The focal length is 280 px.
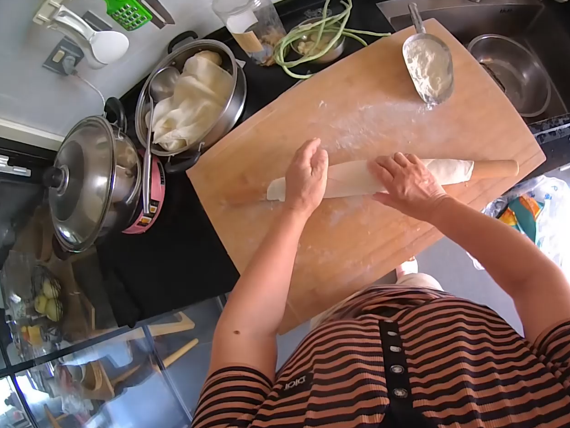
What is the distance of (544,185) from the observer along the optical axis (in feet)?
1.315

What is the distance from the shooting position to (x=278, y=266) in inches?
14.32

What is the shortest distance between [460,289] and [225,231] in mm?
1063

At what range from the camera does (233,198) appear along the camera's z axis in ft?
1.785

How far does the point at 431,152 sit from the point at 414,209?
144 millimetres

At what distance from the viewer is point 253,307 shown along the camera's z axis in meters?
0.324

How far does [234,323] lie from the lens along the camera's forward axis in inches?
12.31

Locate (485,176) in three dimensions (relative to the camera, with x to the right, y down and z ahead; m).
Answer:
(0.352, -0.075, 0.409)

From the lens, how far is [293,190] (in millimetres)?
413

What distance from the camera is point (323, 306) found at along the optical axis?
1.599 ft

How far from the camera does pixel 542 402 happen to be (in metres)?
0.097

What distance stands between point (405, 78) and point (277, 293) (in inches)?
17.39

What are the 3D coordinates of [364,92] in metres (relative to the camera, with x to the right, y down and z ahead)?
(0.142, -0.233, 0.488)

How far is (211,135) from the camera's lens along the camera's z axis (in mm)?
544

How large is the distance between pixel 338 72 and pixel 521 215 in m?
0.480

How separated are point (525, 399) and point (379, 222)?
37.5cm

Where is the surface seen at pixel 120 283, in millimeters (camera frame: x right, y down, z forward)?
(-443, 169, 638)

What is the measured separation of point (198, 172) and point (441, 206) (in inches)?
18.31
